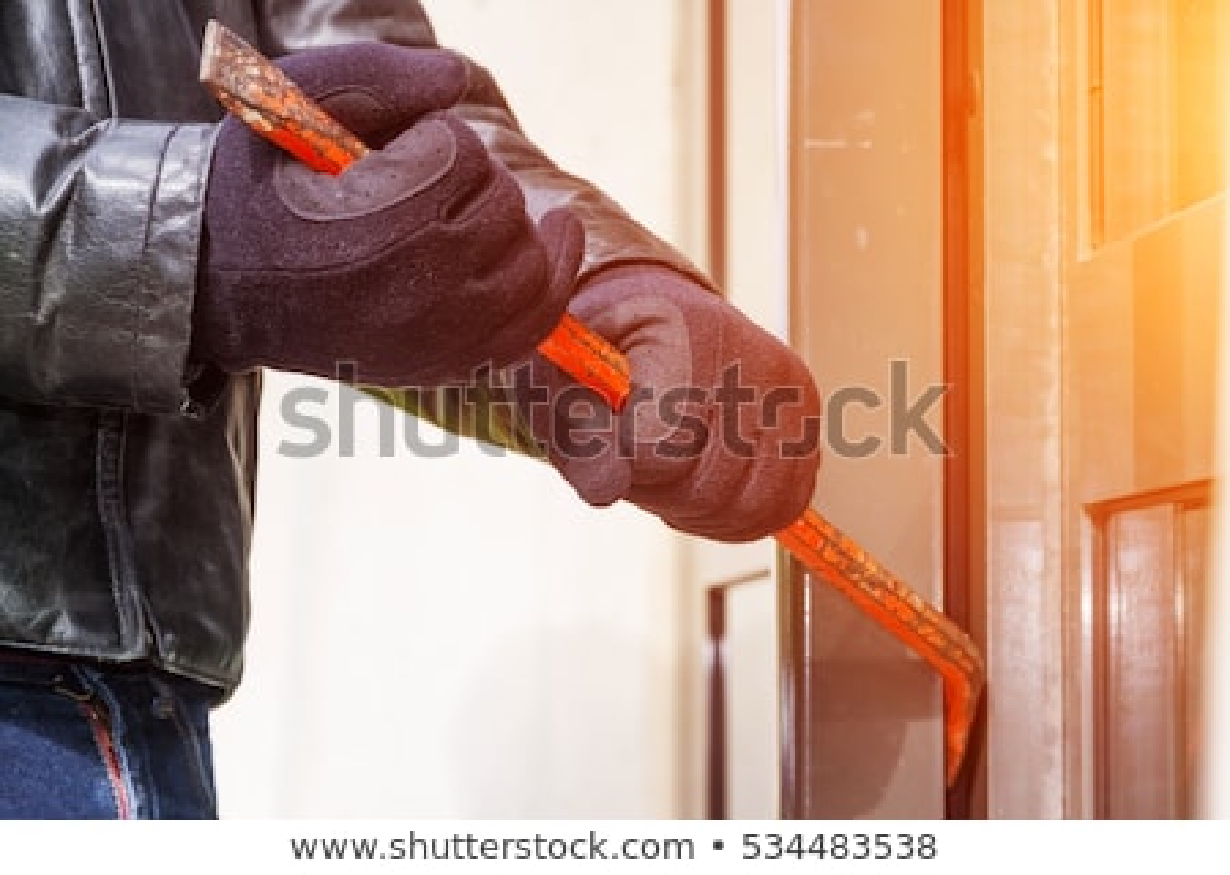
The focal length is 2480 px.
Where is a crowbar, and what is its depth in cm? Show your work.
Location: (610, 378)
Edge pixels: (206, 39), (977, 690)
Span in pixels = sqrt((977 - 206)**2 + (690 - 39)**2) = 1009 px
Real span ~ 40.4 cm
Depth = focal length * real span / span in pixels = 2480 * 40.4 / 1009 = 99.3 cm
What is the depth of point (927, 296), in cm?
119.6
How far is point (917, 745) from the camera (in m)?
1.189
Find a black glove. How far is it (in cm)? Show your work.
Location: (378, 239)
Edge pixels: (206, 236), (580, 239)
Span in pixels = sqrt((580 - 206)**2 + (239 - 236)**2) = 374 px
Real span ~ 13.3 cm
Depth = focal length * real span / span in pixels = 2480 * 13.3 / 374 = 88.2 cm
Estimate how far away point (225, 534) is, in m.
0.991
